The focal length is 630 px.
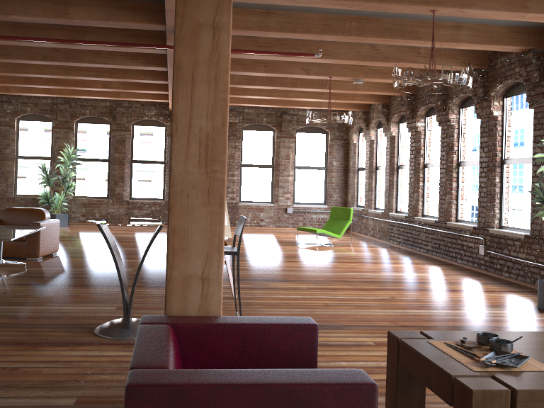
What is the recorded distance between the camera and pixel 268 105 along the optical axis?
1514cm

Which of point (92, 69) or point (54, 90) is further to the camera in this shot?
point (54, 90)

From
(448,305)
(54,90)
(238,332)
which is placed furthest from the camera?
(54,90)

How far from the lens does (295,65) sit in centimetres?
1066

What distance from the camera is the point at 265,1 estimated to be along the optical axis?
6.35 meters

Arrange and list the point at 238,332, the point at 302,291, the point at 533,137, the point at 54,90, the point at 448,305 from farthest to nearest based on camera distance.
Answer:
1. the point at 54,90
2. the point at 533,137
3. the point at 302,291
4. the point at 448,305
5. the point at 238,332

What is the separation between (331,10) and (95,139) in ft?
34.2

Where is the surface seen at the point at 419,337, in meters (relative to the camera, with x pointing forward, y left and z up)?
(3.09, -0.71, -0.64)

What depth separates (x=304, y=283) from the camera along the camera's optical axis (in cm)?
806

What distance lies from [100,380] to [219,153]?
5.74ft

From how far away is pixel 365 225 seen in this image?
15.6 metres

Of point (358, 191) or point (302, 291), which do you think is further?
point (358, 191)

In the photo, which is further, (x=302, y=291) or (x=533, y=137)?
(x=533, y=137)

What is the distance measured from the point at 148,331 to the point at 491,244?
25.4ft

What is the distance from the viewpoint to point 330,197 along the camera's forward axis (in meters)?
17.4

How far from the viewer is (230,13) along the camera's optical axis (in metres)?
3.18

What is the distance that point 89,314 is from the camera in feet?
19.0

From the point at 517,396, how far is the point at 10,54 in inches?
380

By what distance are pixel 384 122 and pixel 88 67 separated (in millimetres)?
6533

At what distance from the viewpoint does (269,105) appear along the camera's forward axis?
15.1 meters

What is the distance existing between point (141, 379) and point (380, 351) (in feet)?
10.2

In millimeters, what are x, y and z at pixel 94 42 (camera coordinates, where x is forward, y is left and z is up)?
(8080, 2332, 2117)

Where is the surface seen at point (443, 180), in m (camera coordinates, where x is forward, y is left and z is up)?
(11.26, -3.03, 0.41)
